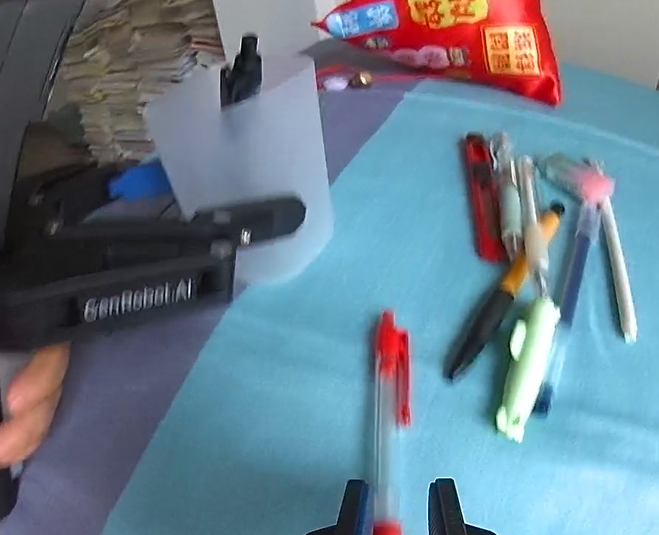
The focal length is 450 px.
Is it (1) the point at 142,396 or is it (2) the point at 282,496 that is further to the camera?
(1) the point at 142,396

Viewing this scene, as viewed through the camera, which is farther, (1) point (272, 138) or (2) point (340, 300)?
(2) point (340, 300)

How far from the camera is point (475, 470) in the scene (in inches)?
5.67

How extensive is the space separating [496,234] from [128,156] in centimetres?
154.0

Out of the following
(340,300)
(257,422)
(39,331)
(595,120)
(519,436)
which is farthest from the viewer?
(595,120)

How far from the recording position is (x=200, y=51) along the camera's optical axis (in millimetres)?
1012

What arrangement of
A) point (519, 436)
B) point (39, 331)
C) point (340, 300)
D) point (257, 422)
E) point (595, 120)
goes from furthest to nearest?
point (595, 120) → point (340, 300) → point (257, 422) → point (519, 436) → point (39, 331)

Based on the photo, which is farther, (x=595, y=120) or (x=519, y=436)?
(x=595, y=120)

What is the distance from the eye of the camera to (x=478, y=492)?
0.138 meters

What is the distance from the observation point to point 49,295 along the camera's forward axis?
0.107 meters

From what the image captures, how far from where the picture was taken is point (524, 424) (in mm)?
148

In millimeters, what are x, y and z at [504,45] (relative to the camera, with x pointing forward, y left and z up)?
(320, -130, 189)

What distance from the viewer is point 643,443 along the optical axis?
0.135 meters

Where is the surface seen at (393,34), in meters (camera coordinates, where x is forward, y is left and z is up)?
(0.346, -0.044, 0.201)

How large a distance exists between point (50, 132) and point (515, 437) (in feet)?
8.997

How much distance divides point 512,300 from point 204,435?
14.6cm

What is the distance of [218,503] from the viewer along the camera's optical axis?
0.498ft

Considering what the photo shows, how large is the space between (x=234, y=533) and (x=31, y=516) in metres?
0.112

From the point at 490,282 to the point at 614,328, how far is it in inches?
2.50

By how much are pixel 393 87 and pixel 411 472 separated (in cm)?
33.1

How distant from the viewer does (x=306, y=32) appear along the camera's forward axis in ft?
2.409

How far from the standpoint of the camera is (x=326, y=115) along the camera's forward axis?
356 millimetres

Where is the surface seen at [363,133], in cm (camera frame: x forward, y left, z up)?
(32.5, -2.2, 10.0)
